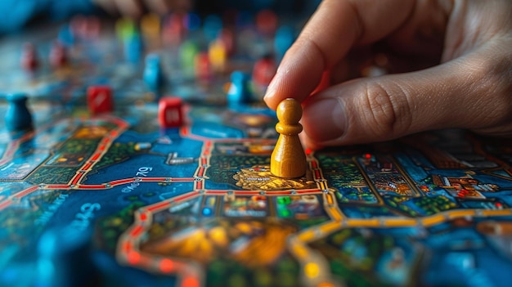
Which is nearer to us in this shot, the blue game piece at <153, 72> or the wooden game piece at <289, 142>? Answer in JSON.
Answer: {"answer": "wooden game piece"}
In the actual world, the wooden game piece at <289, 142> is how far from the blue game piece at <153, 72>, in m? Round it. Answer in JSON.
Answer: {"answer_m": 0.16}
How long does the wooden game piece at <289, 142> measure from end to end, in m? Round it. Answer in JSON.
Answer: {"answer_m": 0.03}
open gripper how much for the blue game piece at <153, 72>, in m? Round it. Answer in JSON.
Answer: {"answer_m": 0.01}
